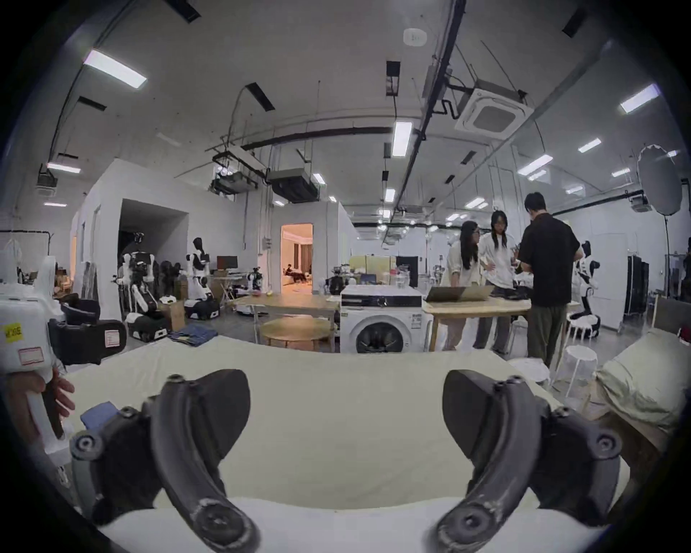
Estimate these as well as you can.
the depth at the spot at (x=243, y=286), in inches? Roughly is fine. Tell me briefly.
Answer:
The z-distance from the camera to the spot at (x=243, y=286) is 158 inches.
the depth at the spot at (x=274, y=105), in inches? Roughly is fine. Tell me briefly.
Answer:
The z-distance from the camera to the spot at (x=274, y=105) is 152 inches.
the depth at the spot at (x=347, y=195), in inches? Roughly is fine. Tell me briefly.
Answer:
The z-distance from the camera to the spot at (x=347, y=195) is 346 inches.
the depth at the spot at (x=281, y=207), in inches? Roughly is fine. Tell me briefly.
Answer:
The z-distance from the camera to the spot at (x=281, y=207) is 254 inches.
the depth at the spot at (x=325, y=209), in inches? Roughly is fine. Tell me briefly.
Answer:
The z-distance from the camera to the spot at (x=325, y=209) is 250 inches.
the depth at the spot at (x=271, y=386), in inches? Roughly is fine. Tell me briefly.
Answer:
The z-distance from the camera to the spot at (x=271, y=386) is 27 inches.
